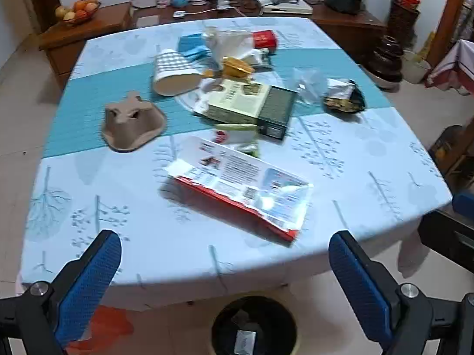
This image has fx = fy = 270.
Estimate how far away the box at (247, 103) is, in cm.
43.1
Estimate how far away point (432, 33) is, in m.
1.452
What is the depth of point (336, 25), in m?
1.478
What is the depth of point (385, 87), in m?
1.568
